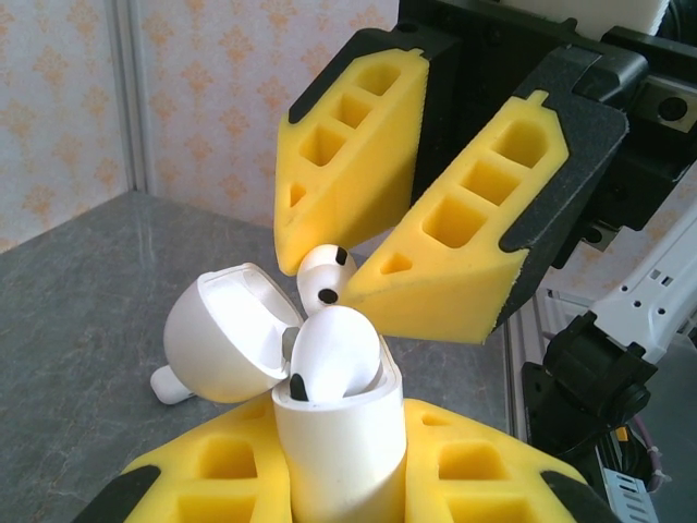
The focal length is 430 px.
How far would I have to move to get from the lid at (223, 332) to the point at (145, 420) in a straight line, in inches?
16.7 in.

Can you tell how far the lid at (223, 332) is from the camera, in inches?
2.3 in.

Answer this for the image: the point at (64, 183) closer to the camera than the white charging case at (340, 458)? True or false?
False.

How far off is the point at (137, 43) from whoever took this picture, in inches?
28.3 in.

How far is the point at (482, 331) from where the picture was taken, in inches?
4.0 in.

Where along the depth axis is the point at (205, 324), counting from the camera, in inches?
2.4 in.

